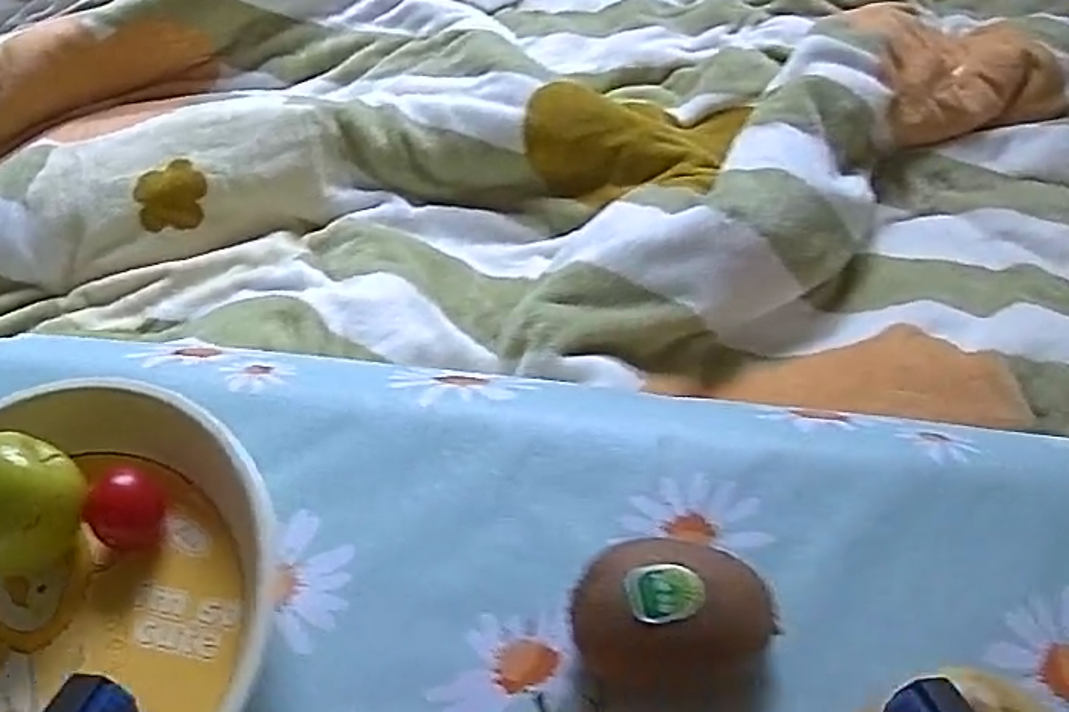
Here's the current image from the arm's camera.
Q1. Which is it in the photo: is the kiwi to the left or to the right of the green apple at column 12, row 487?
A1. Right.

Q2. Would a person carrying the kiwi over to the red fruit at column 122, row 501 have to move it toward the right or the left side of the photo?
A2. Left.

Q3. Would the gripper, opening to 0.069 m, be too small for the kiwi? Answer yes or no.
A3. No.

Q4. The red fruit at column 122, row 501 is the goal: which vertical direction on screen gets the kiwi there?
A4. Up.

